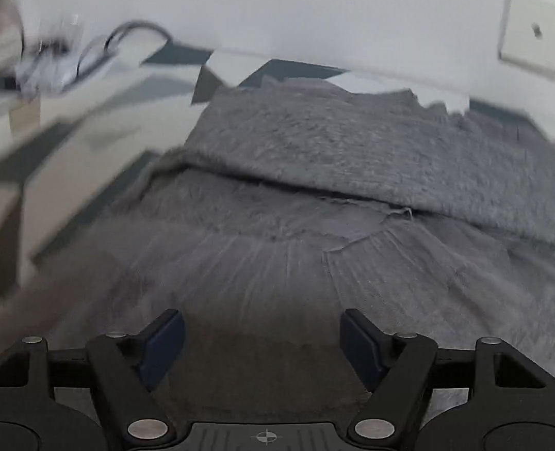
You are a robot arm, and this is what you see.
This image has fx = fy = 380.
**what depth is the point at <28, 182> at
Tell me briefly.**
Roughly 306 millimeters from the viewpoint.

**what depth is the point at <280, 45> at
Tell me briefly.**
Roughly 506 millimeters from the viewpoint.

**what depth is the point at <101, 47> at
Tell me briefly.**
Roughly 577 millimeters from the viewpoint.

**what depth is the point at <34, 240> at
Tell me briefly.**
Roughly 253 millimeters from the viewpoint.

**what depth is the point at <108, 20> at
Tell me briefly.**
Roughly 576 millimeters from the viewpoint.

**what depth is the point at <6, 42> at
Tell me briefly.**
Roughly 600 millimeters from the viewpoint.

